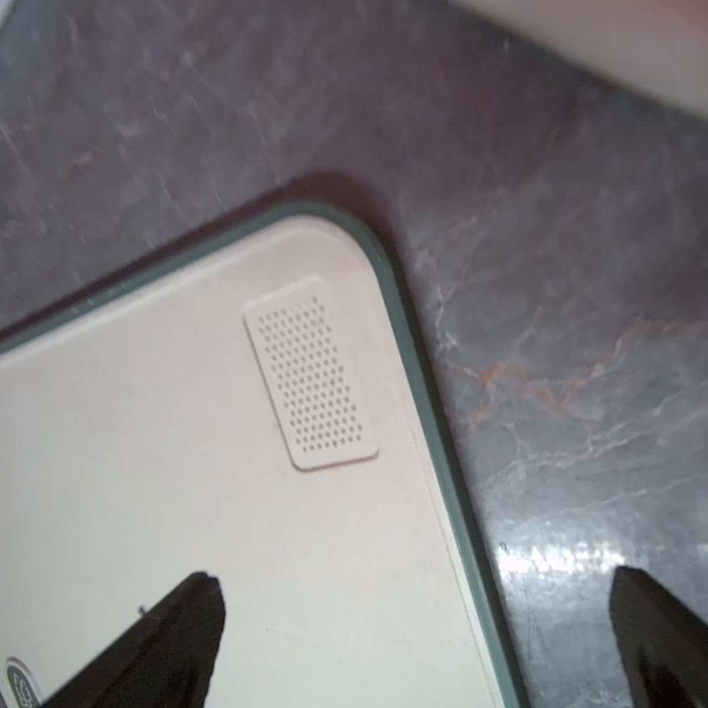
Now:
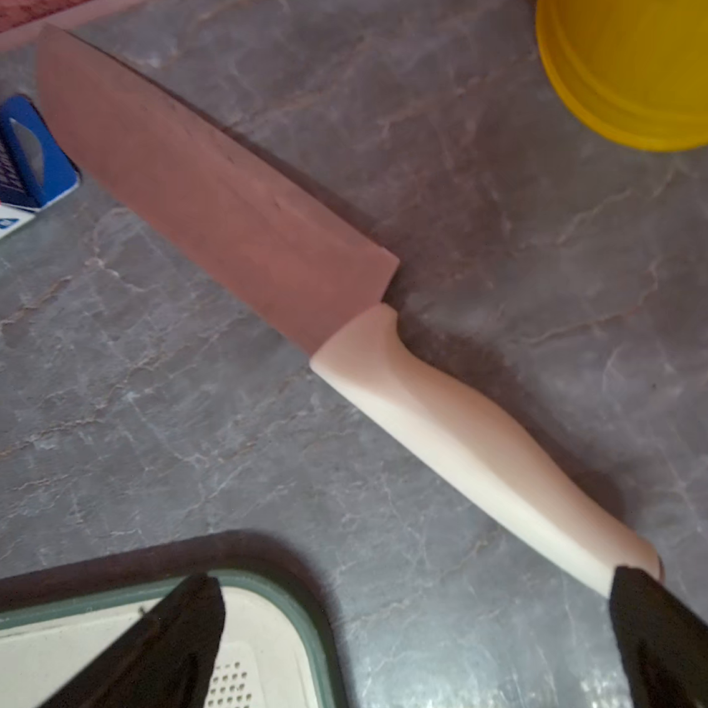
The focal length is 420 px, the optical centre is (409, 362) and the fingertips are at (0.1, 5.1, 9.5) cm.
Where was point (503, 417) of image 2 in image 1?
out of view
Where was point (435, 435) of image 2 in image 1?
out of view
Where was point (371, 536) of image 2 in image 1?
[432, 151]
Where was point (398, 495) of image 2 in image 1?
[458, 94]
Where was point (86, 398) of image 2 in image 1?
[152, 73]
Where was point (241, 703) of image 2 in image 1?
[328, 344]
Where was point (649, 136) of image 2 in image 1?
out of view
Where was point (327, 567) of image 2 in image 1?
[390, 197]
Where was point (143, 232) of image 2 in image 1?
out of view
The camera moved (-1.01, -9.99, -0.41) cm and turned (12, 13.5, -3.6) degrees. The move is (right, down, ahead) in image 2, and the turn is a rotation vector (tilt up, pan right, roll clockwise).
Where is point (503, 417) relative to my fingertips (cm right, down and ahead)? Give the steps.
Same point in image 1: out of view, so can't triangulate
Estimated depth ≈ 14.1 cm
Right of the camera ≈ 3.2 cm
Down from the camera ≈ 1.7 cm
Offset = (right, down, depth) - fingertips = (3.2, 1.7, 14.1) - (0.1, 5.1, 9.5) = (3.1, -3.4, 4.6) cm
Between the fingers? no
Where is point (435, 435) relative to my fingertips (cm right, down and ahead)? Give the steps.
Same point in image 1: out of view, so can't triangulate
Estimated depth ≈ 13.7 cm
Right of the camera ≈ 0.8 cm
Down from the camera ≈ 2.2 cm
Offset = (right, down, depth) - fingertips = (0.8, 2.2, 13.7) - (0.1, 5.1, 9.5) = (0.7, -2.9, 4.2) cm
Between the fingers? no
